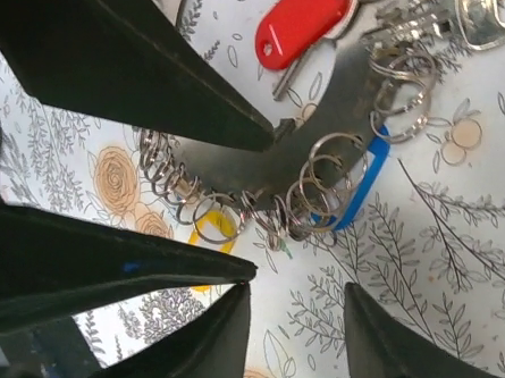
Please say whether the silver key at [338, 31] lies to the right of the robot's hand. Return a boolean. True
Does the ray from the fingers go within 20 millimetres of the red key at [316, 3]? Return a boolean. False
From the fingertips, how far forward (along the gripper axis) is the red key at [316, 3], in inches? 3 inches
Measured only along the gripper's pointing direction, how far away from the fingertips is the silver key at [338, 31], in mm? 82 millimetres
